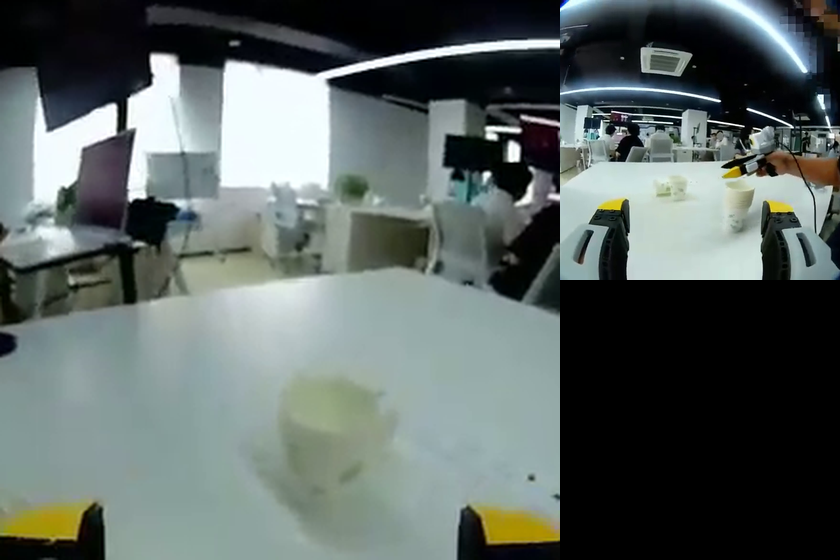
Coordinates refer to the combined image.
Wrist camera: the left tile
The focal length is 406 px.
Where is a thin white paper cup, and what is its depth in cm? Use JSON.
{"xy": [333, 430], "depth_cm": 26.6}
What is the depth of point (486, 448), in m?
0.349
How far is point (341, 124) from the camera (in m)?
5.688
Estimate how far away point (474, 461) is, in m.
0.331
